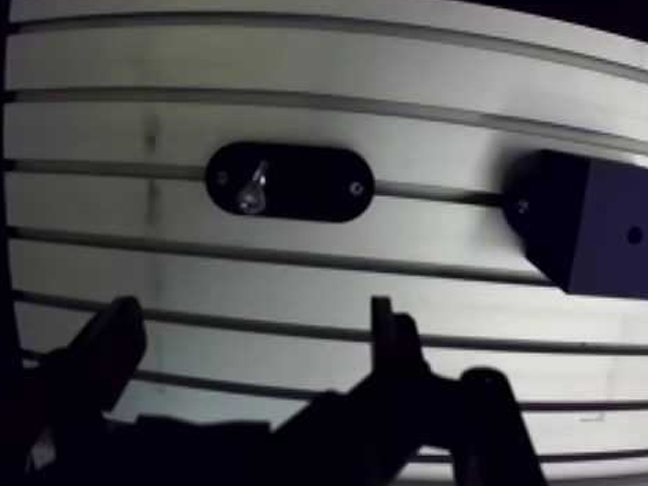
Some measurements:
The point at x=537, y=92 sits 30.8 cm from the camera.
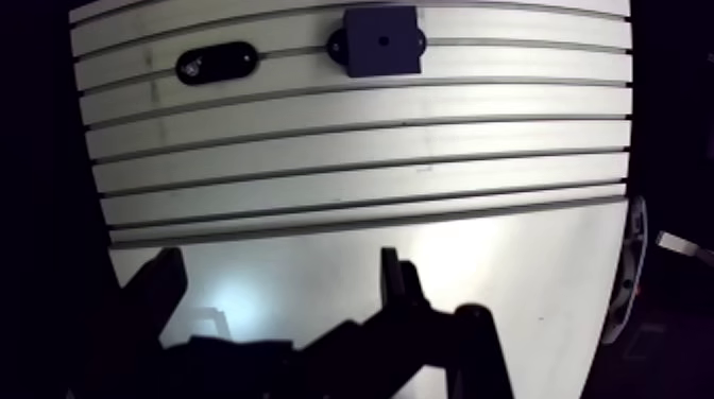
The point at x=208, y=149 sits 49.5 cm from the camera.
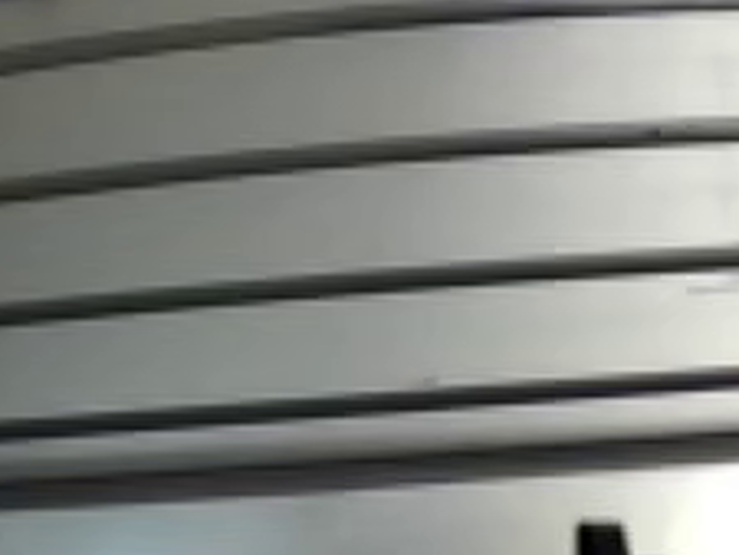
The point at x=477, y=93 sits 45.7 cm from the camera.
